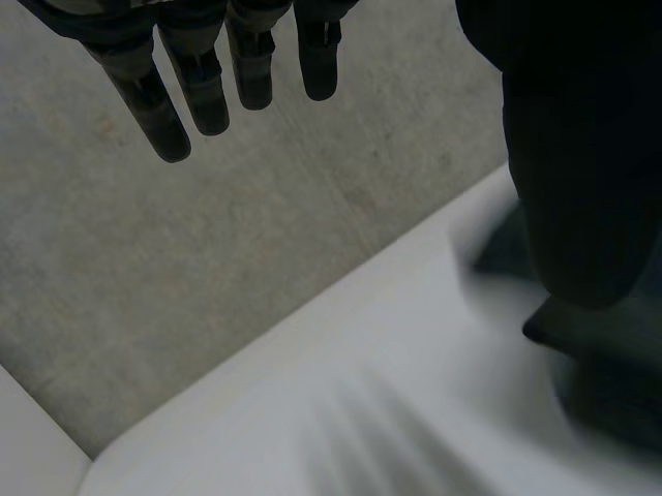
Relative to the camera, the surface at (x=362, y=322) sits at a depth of 55 centimetres.
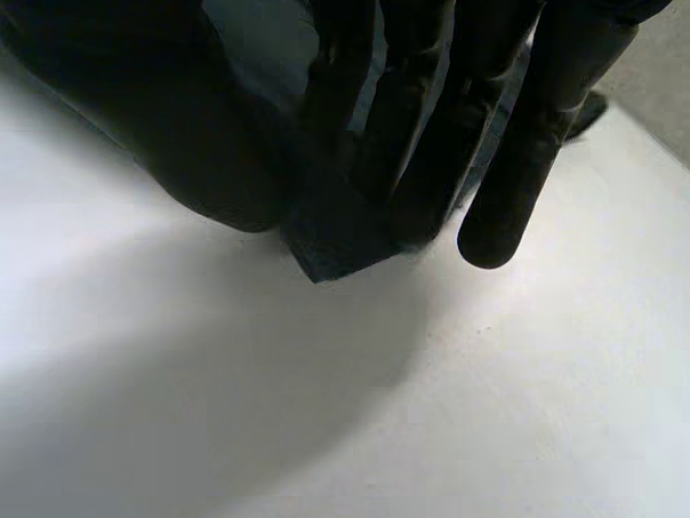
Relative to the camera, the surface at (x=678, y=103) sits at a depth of 54 centimetres.
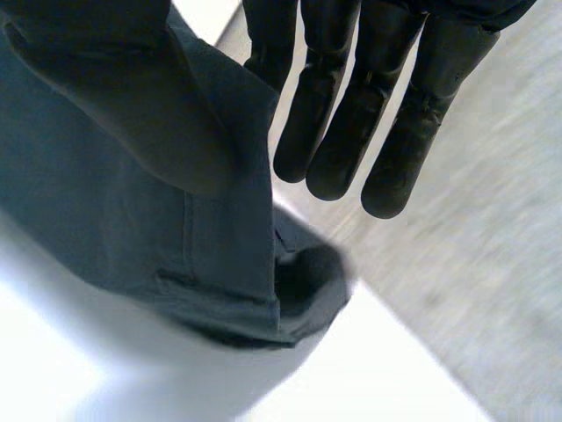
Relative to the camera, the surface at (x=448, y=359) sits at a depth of 56 centimetres.
